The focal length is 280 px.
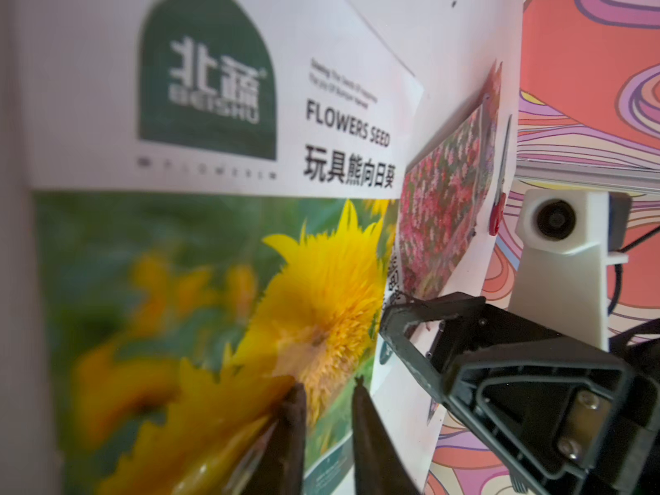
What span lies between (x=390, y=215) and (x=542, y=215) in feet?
0.395

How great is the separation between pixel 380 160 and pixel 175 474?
0.340 feet

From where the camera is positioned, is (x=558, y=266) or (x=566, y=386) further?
(x=558, y=266)

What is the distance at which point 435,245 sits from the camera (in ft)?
0.636

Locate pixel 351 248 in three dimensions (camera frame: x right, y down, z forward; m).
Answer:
(0.008, 0.000, 0.103)

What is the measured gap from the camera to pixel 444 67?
0.132 metres

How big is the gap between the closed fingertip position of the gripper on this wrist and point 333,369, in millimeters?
20

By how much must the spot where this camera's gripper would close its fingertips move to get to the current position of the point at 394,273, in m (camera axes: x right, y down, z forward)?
(0.035, -0.036, 0.050)

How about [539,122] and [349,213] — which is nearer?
[349,213]

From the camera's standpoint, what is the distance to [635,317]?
1.761 feet

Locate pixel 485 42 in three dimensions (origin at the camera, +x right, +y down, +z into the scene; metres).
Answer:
(0.101, -0.125, 0.180)

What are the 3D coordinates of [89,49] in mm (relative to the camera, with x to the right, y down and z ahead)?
(-31, -24, 35)

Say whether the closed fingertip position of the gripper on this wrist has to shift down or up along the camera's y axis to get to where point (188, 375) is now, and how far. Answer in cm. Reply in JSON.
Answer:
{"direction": "up", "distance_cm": 2.4}

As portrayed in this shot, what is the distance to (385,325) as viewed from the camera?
5.94 inches

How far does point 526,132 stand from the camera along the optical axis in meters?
0.530

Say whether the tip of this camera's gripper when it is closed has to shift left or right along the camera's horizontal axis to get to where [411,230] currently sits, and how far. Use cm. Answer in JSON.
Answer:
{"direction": "right", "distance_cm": 4.5}

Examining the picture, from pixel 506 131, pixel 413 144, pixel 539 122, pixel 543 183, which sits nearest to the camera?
pixel 413 144

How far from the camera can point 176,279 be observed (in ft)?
0.169

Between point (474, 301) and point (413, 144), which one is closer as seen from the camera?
point (413, 144)

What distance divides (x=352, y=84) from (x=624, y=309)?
2.452 feet

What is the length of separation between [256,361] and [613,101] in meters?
0.576

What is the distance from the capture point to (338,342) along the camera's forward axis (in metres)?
0.114

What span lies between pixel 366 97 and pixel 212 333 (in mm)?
77

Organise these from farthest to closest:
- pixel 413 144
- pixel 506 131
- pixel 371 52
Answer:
pixel 506 131 → pixel 413 144 → pixel 371 52

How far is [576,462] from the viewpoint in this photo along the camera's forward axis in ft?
0.439

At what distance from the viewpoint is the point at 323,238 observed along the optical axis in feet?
0.285
